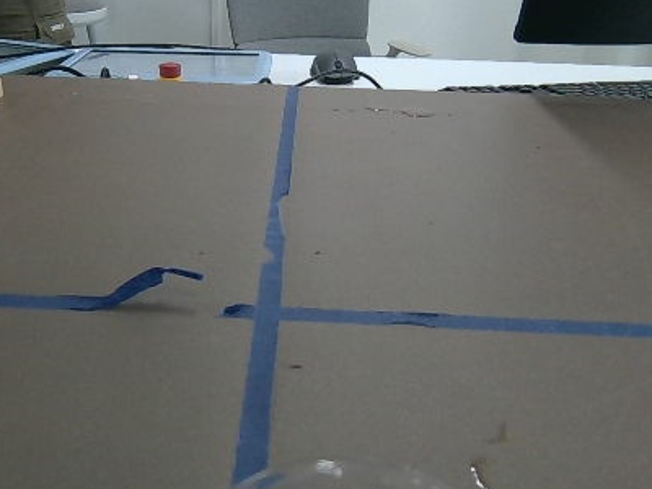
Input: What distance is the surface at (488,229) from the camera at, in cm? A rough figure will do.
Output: 40 cm.
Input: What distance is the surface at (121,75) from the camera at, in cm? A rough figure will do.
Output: 99 cm.
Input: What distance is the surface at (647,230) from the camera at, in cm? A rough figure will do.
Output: 41 cm.
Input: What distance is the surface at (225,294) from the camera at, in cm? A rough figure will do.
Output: 32 cm.
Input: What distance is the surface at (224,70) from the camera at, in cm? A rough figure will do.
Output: 103 cm.
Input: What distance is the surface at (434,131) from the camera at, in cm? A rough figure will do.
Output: 56 cm.
